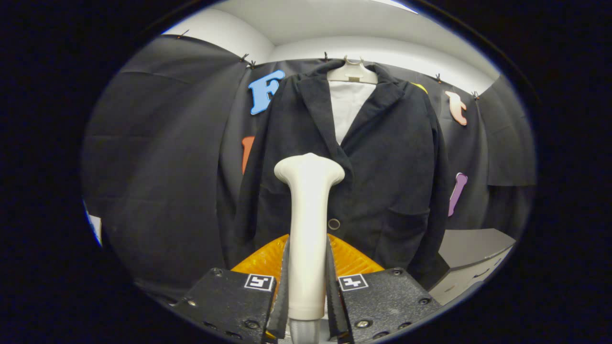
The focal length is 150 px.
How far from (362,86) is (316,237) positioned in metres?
0.354

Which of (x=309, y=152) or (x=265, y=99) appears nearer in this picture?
(x=309, y=152)

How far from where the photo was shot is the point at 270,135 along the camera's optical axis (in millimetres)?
319

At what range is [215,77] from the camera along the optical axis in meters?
0.600

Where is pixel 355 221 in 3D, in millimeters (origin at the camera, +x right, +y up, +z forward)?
(79, -94, 247)

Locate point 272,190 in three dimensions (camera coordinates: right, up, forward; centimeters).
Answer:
(-7.2, -3.7, 29.0)

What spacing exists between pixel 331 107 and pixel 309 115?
5.1 centimetres

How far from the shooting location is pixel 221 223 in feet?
2.648

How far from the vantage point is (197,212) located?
64.1 centimetres

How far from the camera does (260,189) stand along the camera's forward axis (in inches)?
11.79

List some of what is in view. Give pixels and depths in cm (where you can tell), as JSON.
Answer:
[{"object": "hanger", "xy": [353, 72]}, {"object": "dark blazer", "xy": [383, 167], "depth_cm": 25.3}, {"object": "white shirt", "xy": [348, 108], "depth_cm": 28.9}, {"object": "cream garment steamer", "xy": [309, 209], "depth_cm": 13.2}]

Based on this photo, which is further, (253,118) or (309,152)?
(253,118)

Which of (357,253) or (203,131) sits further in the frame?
(203,131)

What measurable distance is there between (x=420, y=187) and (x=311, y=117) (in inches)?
10.21

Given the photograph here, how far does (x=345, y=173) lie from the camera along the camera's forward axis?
0.263 meters

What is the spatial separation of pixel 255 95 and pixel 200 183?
2.221ft

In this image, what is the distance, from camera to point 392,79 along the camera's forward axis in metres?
0.271

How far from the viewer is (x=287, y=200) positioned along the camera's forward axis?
280mm
